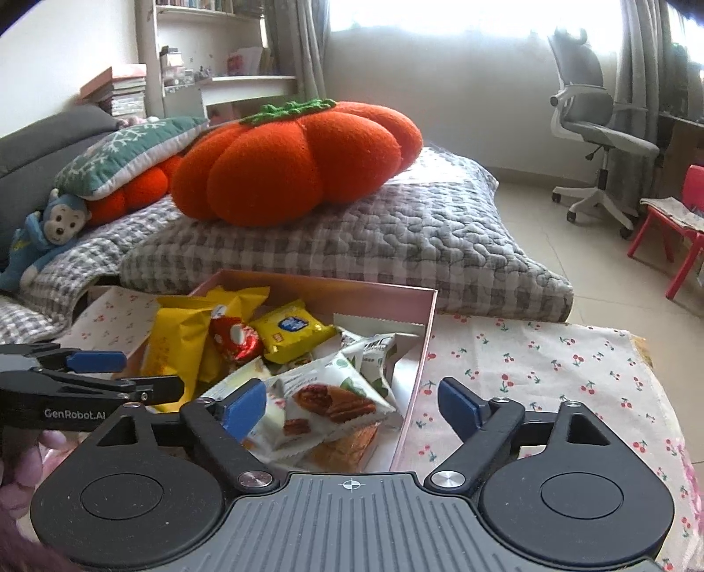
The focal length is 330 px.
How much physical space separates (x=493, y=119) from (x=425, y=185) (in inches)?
67.77

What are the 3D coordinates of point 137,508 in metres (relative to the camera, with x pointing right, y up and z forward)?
(-0.039, -0.037, 0.041)

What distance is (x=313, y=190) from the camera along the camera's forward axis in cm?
34.0

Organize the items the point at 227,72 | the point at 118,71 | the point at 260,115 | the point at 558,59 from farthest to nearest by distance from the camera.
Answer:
the point at 227,72, the point at 558,59, the point at 118,71, the point at 260,115

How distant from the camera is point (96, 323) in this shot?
0.378m

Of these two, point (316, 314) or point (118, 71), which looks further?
point (118, 71)

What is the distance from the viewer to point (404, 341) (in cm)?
25.3

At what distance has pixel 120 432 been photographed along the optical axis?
70 mm

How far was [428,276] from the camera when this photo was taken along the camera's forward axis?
0.339 metres

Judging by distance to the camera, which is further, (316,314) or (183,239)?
(183,239)

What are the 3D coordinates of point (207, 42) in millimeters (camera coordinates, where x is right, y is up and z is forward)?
(-896, 1614, 1390)

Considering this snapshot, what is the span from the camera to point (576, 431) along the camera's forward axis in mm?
74

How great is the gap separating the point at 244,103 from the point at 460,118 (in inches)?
51.99

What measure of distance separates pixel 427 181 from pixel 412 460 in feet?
1.447

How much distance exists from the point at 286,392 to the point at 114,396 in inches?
3.93

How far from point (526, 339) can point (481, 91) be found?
1975 millimetres

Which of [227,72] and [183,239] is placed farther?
[227,72]

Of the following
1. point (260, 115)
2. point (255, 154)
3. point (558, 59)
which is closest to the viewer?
point (255, 154)

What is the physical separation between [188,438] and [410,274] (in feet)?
0.969

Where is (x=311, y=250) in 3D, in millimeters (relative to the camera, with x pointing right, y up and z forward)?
(-47, 61, 371)

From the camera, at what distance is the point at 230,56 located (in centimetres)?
161.6

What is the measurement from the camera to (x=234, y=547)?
0.126 feet

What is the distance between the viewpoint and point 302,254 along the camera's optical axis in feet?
1.221
